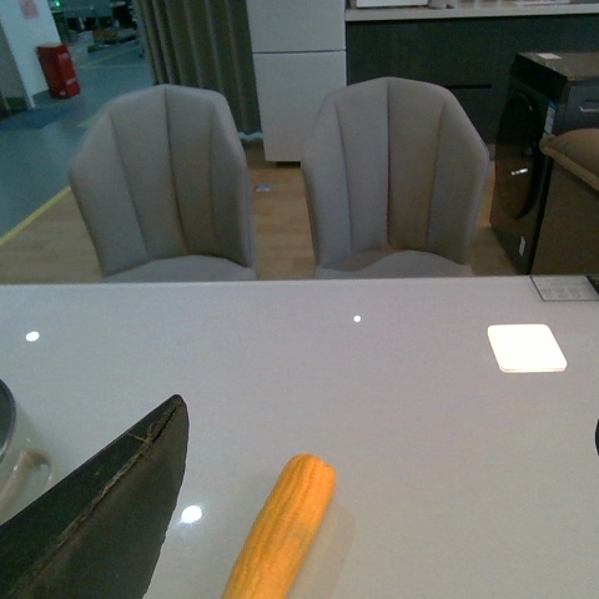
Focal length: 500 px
**Would lining up on the corn at x=282, y=530 mean heading right?**
No

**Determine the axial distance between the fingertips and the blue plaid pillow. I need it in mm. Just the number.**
No blue plaid pillow in view

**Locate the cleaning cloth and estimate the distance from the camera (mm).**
Not in view

